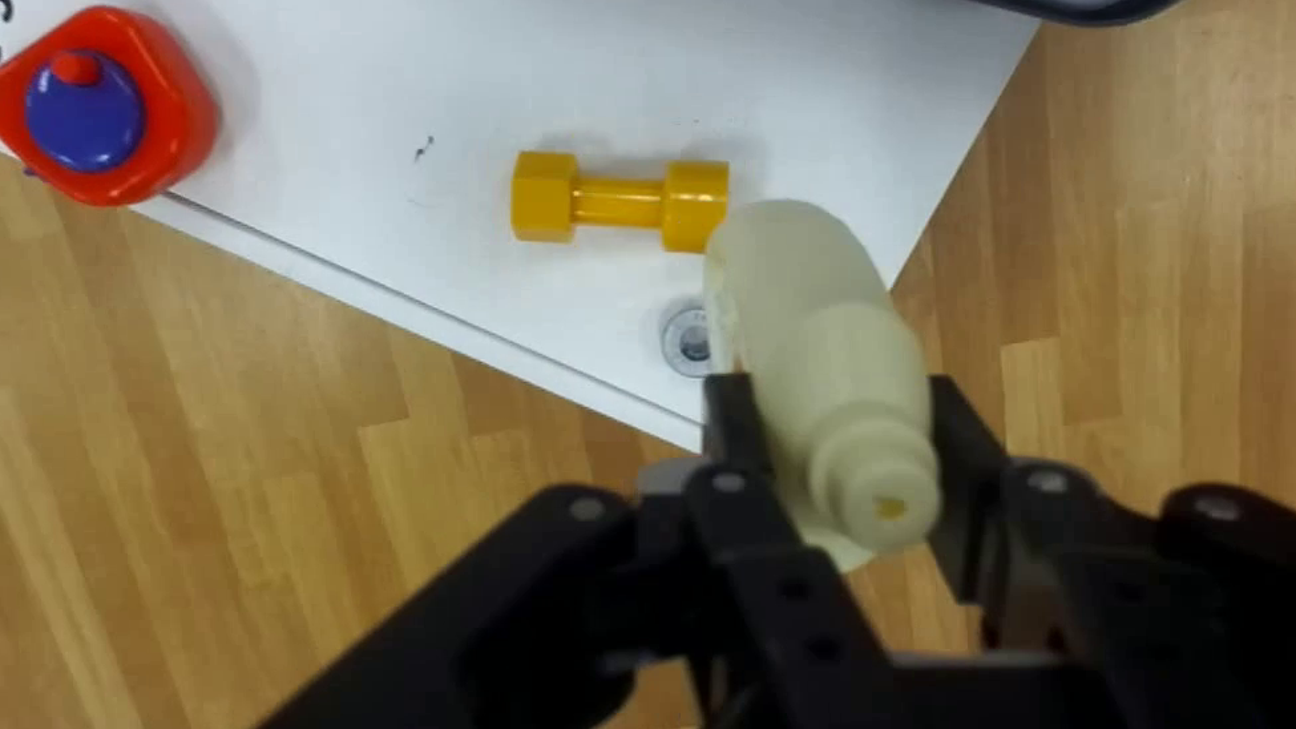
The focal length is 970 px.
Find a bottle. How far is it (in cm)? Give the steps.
Pixel: (826, 334)
Edge pixels: (759, 411), (912, 331)
Size in the image = √((912 - 759)² + (411 - 331)²) = 173 px
Real size ≈ 2.8 cm
Depth = focal length · real size / size in the image = 970 · 2.8 / 173 = 15.7 cm
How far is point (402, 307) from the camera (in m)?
0.334
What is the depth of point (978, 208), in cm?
42.8
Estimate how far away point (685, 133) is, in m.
0.314
